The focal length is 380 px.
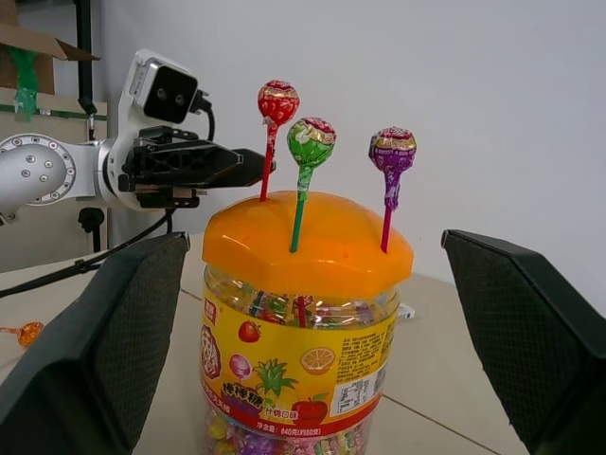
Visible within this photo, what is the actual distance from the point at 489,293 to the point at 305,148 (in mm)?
124

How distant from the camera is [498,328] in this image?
7.5cm

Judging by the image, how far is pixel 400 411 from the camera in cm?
34.0

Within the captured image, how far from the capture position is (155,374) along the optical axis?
0.077m

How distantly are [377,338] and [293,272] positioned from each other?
2.73 inches

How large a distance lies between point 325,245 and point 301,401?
0.093 m

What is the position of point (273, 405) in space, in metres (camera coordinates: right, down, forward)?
(-0.014, 0.104, 0.216)

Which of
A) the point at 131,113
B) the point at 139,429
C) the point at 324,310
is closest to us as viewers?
the point at 139,429

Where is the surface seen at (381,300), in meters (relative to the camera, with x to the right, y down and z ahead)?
(0.048, 0.042, 0.213)

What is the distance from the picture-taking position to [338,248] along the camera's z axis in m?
0.199

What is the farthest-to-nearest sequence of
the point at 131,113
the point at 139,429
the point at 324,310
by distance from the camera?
1. the point at 131,113
2. the point at 324,310
3. the point at 139,429

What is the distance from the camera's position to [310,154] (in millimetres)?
184

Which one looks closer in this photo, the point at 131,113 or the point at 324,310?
the point at 324,310

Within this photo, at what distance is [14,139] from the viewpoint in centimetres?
28.8

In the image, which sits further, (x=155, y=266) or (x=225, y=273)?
(x=225, y=273)

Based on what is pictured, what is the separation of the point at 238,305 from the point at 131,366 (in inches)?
5.92

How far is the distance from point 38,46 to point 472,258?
1.061 metres

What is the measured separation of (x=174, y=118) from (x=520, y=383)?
0.934 feet

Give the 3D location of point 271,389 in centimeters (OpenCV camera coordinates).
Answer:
(-1.5, 9.3, 21.4)

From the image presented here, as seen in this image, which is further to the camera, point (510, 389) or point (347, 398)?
point (347, 398)

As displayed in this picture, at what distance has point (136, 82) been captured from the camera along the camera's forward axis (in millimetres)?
271

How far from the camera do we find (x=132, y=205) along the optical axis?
11.83 inches

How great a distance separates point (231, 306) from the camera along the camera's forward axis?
21.7cm
